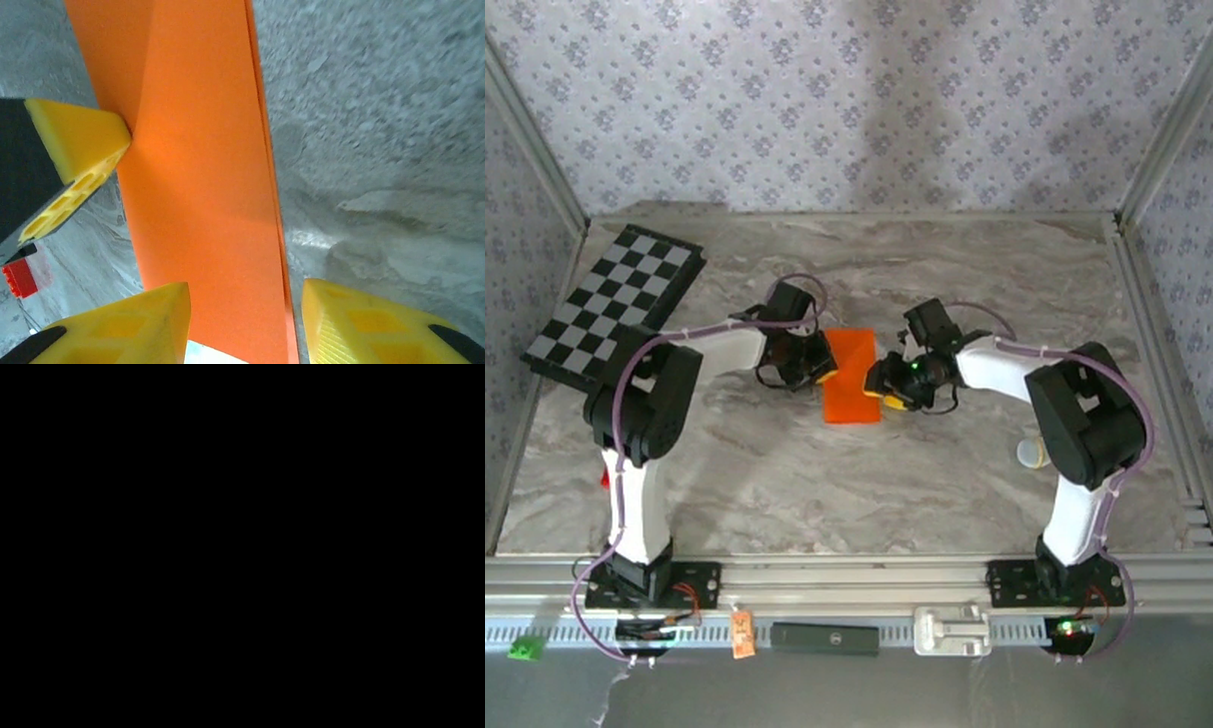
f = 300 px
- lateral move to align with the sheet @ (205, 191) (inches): 0.6 to the left
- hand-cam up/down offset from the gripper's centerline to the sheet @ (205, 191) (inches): 0.7 up
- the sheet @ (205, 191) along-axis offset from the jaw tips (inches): 1.4
